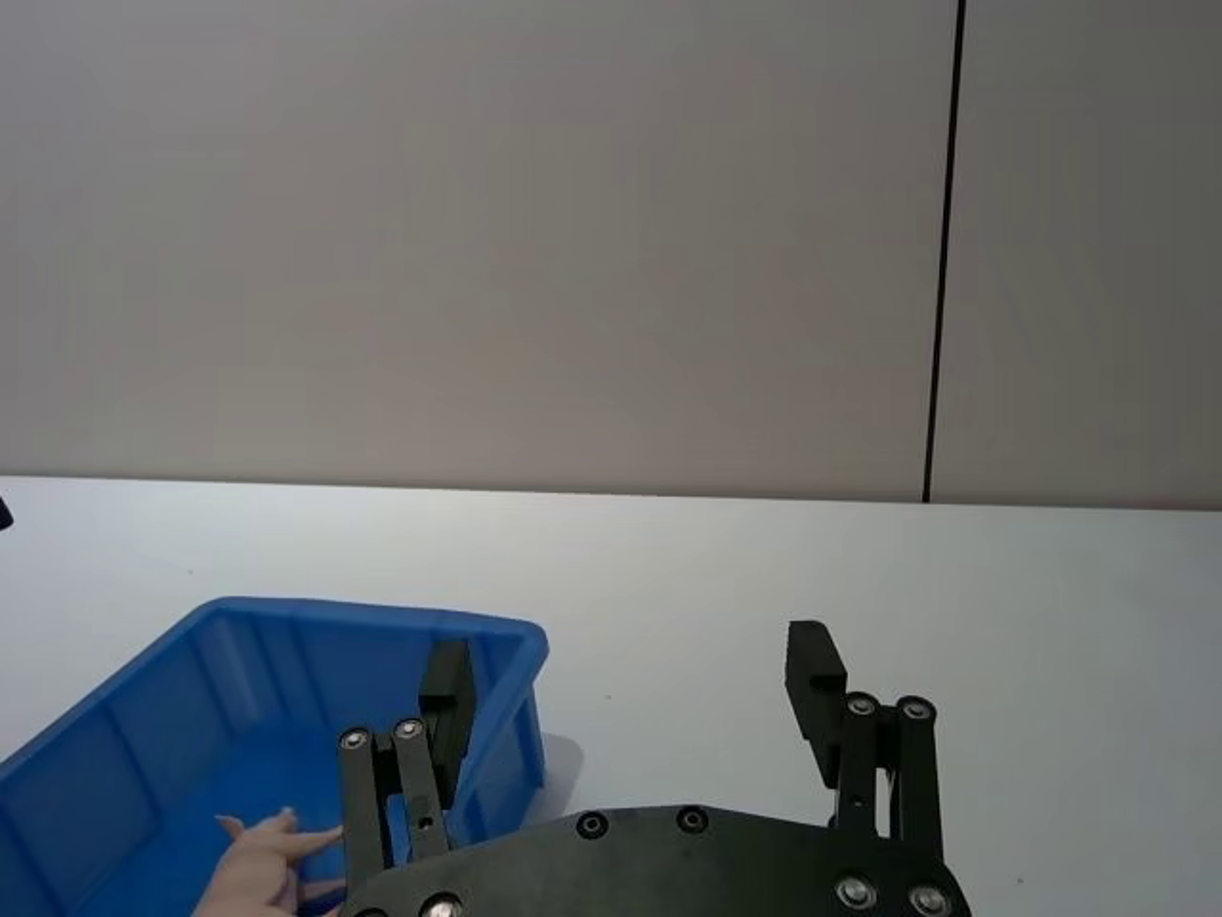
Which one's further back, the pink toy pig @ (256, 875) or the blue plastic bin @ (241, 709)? The blue plastic bin.
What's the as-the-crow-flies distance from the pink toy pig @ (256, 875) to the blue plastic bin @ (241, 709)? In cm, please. Around 12.6 cm.
